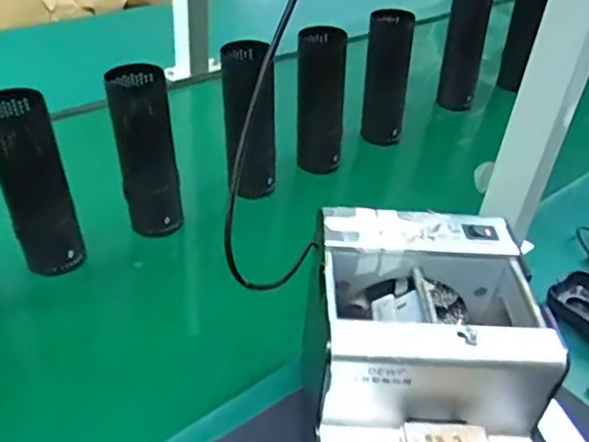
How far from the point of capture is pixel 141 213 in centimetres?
59.0

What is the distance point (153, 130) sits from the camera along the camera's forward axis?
1.848ft

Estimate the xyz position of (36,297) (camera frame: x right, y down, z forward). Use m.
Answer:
(-0.253, 0.075, 0.569)

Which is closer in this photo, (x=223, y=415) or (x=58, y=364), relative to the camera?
(x=223, y=415)

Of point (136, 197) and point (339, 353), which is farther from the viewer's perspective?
point (136, 197)

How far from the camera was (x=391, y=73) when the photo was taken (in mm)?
755

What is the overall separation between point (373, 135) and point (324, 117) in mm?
113

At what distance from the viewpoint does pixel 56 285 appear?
579 millimetres

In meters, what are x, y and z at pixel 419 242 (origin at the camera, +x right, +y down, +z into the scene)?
(0.078, 0.013, 0.370)

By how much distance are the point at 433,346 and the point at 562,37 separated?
1.662 ft

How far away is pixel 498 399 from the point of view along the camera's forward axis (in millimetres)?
326

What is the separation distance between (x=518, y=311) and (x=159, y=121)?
0.363 meters

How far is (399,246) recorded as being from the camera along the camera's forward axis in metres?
0.367

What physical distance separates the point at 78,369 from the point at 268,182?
0.285 m

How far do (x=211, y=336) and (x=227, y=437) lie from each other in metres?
0.215

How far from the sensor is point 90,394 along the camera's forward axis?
1.893ft

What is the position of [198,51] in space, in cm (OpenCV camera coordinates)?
(-14.5, -25.6, 88.3)

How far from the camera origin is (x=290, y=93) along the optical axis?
2.249ft

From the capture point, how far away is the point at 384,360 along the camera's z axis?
0.991 ft

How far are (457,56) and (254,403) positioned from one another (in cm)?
67.4

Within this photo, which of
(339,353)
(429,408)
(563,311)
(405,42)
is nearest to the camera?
(339,353)

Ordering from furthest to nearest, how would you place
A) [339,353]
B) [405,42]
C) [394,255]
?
[405,42]
[394,255]
[339,353]

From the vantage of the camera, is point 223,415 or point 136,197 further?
point 136,197
